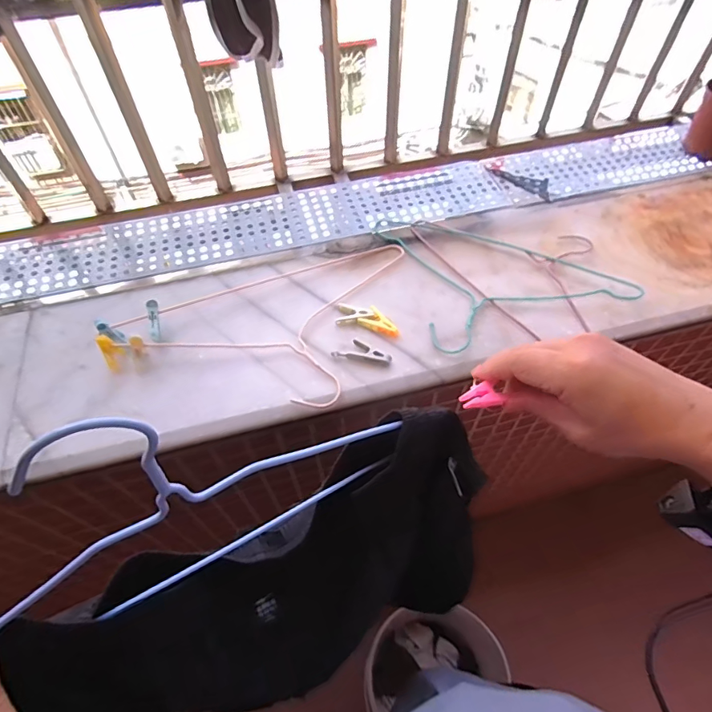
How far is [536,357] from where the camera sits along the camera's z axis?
325 millimetres

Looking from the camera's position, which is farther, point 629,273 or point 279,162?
point 279,162

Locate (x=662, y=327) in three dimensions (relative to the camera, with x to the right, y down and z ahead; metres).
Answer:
(0.454, -0.042, 0.673)

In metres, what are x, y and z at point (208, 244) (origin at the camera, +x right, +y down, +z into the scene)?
(-0.248, -0.187, 0.767)

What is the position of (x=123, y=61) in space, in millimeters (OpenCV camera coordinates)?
(-342, -433, 668)

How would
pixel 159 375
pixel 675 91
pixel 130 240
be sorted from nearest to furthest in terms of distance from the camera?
pixel 159 375 → pixel 130 240 → pixel 675 91

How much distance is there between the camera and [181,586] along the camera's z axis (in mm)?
344

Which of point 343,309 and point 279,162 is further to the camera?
point 279,162

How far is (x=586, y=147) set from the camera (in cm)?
94.5

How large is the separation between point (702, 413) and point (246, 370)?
491mm

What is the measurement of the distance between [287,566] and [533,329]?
1.478 feet

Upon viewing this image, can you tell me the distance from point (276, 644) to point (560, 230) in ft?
2.37

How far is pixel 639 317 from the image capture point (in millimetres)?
666

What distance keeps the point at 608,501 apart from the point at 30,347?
1.34 metres

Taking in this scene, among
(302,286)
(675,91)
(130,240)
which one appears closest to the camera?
(302,286)

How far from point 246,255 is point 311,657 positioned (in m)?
0.57

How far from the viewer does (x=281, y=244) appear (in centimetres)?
76.6

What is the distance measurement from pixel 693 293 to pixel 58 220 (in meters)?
1.08

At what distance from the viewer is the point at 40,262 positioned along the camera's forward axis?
29.80 inches

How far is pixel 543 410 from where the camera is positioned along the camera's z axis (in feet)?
1.15

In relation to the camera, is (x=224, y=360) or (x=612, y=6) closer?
(x=224, y=360)

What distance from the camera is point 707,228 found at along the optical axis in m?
0.79

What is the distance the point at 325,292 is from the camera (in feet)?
2.26
